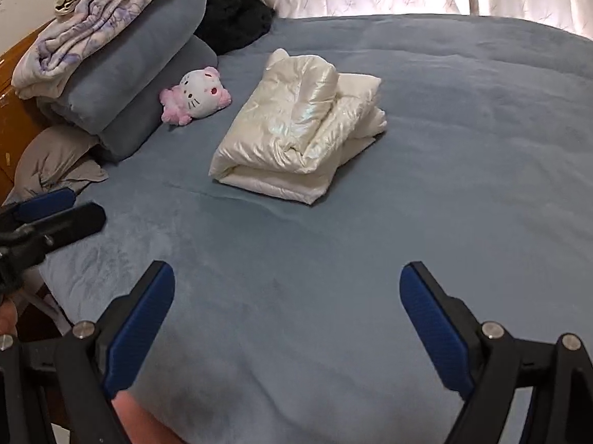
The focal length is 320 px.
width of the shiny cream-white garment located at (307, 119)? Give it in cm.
23.7 centimetres.

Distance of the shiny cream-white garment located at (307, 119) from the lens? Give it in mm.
551 millimetres.

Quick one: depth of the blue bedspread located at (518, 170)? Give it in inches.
17.6 inches.

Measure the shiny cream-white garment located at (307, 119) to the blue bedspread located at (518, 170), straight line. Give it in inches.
15.5 inches.

